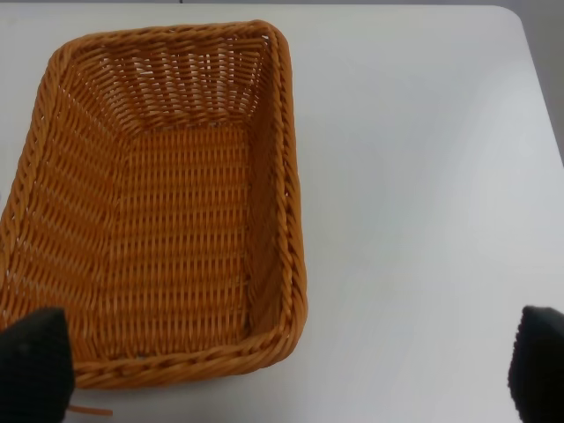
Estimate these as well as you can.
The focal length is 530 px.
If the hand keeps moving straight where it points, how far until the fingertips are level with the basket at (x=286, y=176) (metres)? 0.212 metres
